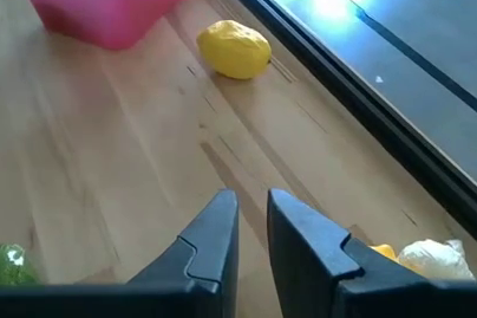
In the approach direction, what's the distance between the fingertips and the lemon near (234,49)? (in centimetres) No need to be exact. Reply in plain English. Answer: The axial distance from the jaws to the lemon near (234,49) is 25 cm.
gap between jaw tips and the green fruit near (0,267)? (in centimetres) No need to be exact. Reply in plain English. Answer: Measured from the fingertips, the green fruit near (0,267) is 17 cm away.
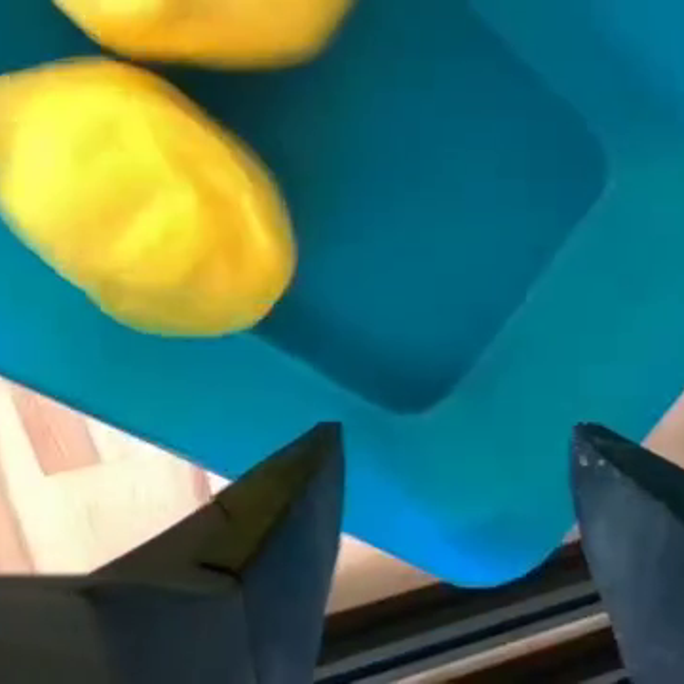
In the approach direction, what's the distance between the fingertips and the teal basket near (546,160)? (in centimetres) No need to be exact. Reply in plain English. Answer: The axial distance from the jaws to the teal basket is 10 cm.
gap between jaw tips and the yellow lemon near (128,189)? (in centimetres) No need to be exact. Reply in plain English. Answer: Measured from the fingertips, the yellow lemon near (128,189) is 8 cm away.
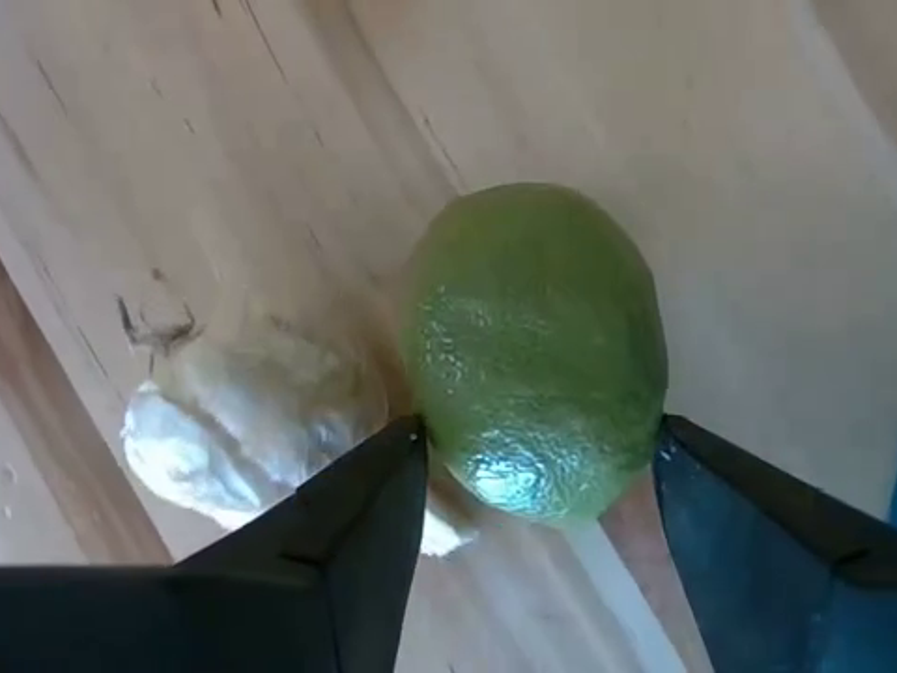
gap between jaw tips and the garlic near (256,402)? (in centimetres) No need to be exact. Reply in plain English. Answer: Measured from the fingertips, the garlic near (256,402) is 5 cm away.
